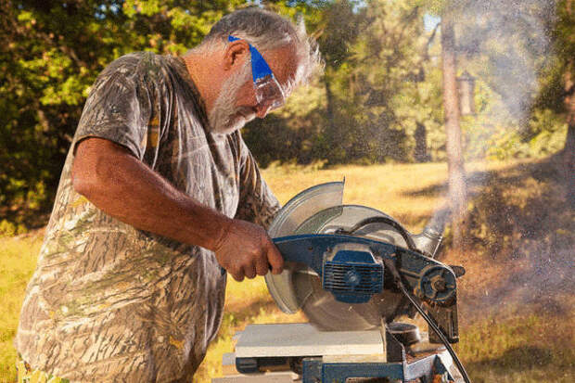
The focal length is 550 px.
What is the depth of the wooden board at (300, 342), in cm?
136.7
